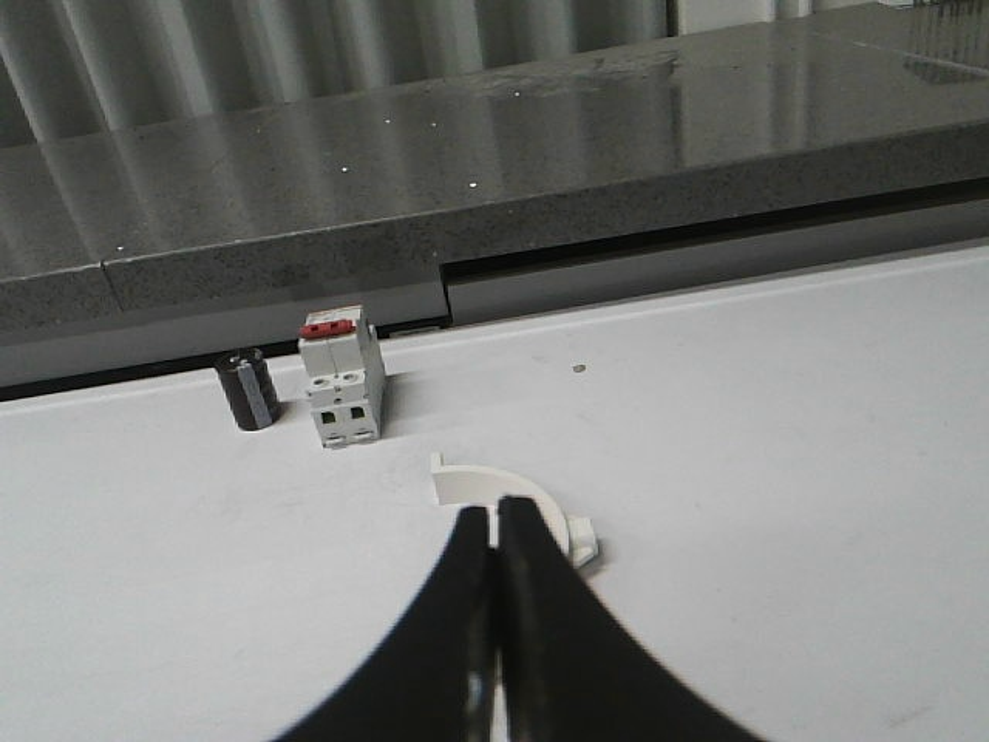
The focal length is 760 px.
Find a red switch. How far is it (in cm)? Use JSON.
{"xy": [334, 328], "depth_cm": 44.9}
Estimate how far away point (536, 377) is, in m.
0.499
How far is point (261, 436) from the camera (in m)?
0.486
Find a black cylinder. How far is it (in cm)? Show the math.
Location: (241, 370)
Endpoints: (235, 351), (263, 426)
Apparent span = √((263 − 235)² + (426 − 351)²) = 80 px
Real span ≈ 5.1 cm
Distance = focal length × real span / apparent span = 760 × 5.1 / 80 = 48.4 cm
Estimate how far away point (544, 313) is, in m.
0.580
